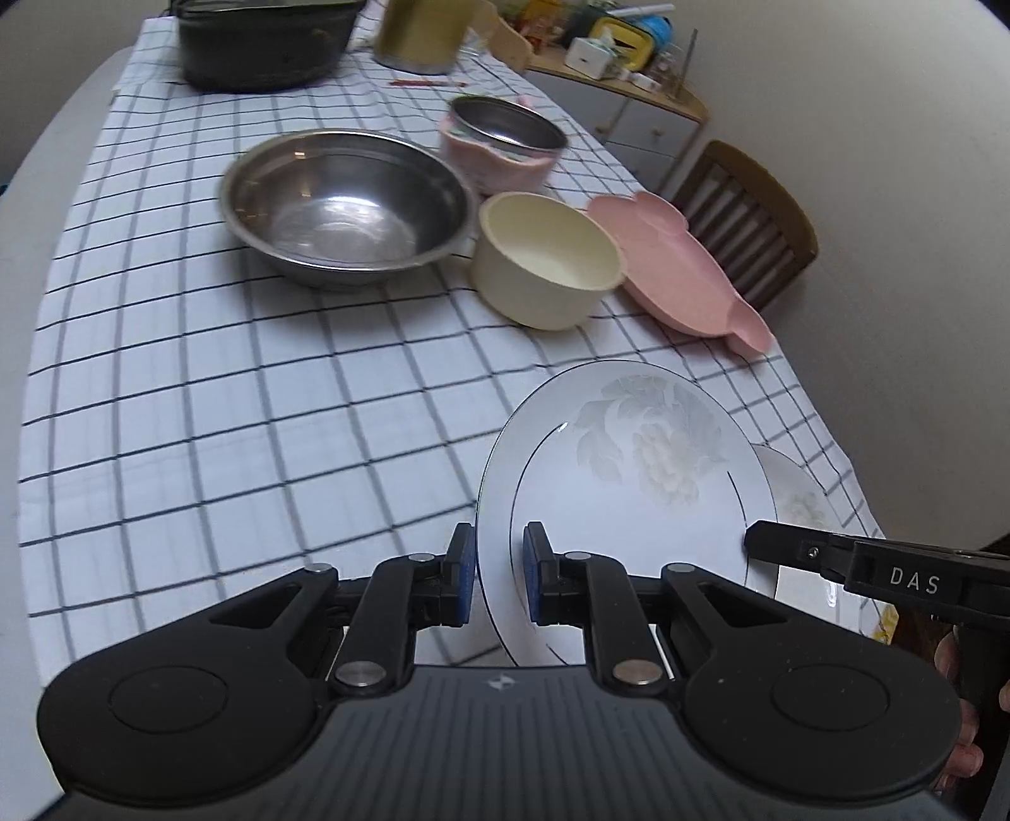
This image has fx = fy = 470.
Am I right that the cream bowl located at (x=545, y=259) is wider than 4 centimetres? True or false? True.
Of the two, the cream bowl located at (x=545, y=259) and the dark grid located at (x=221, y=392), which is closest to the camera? The dark grid.
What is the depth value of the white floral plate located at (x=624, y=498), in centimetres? 17.9 centimetres or so.
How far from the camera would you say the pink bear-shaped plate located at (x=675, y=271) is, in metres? Somewhere near 0.453 metres.
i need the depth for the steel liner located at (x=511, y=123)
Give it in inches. 16.7 inches, roughly.
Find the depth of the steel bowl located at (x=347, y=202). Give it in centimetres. Estimated at 34.0 centimetres.
